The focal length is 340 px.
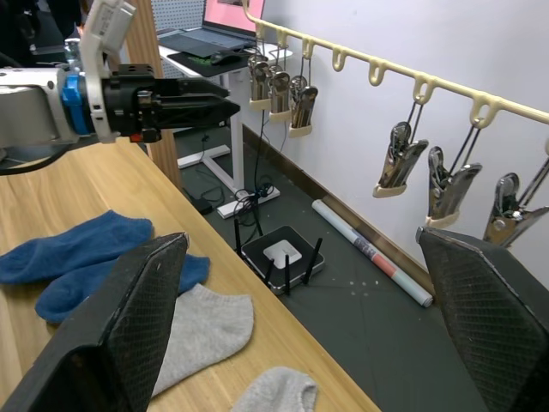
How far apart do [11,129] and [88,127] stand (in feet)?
0.180

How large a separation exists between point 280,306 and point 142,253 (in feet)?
1.076

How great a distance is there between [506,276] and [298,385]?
0.953ft

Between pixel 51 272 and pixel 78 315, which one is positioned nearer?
pixel 78 315

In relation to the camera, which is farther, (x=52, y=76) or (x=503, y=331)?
(x=52, y=76)

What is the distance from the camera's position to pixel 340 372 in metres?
0.331

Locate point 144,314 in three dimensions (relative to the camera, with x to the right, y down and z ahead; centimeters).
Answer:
(-2.8, 2.3, 7.2)

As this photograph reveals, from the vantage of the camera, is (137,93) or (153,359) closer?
(153,359)

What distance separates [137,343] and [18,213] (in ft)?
1.917

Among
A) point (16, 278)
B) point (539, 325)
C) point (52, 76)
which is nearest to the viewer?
point (539, 325)

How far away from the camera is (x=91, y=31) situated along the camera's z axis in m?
0.255

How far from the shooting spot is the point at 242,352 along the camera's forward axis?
34.5 cm

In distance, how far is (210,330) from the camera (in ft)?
1.161

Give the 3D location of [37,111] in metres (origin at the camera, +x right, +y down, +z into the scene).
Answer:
(-0.191, -0.079, 0.263)

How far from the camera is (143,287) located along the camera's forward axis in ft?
0.238

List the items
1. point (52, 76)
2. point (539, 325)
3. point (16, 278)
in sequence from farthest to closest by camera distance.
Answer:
1. point (16, 278)
2. point (52, 76)
3. point (539, 325)

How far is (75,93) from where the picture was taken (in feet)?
0.871

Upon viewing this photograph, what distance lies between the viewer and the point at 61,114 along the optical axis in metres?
0.271

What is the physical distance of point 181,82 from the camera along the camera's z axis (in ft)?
0.973

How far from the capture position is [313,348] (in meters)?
0.352

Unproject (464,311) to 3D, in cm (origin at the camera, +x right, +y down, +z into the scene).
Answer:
(4.7, 2.5, 8.1)

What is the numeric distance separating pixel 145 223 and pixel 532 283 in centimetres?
46.0

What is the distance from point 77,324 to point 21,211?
58.6cm
